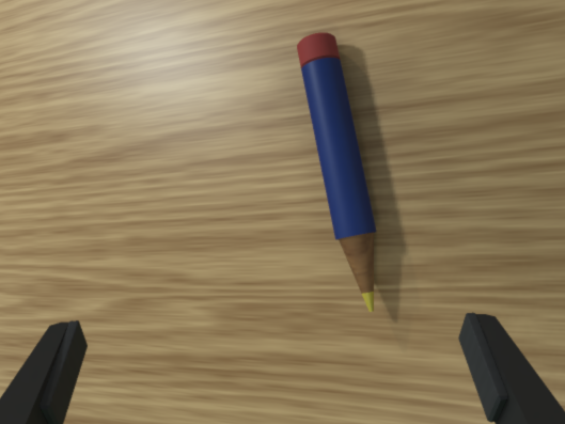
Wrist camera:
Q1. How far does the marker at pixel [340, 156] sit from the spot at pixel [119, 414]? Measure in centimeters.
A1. Approx. 15.9 centimeters.

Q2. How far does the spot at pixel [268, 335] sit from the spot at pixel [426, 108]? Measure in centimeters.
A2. Approx. 10.8 centimeters.

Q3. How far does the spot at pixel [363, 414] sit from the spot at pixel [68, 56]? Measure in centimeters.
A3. Approx. 21.5 centimeters.

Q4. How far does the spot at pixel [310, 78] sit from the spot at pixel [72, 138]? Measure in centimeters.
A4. Approx. 13.2 centimeters.

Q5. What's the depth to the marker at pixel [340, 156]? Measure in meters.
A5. Approx. 0.194 meters.

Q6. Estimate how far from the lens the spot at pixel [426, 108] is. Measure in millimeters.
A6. Approx. 196 millimeters.

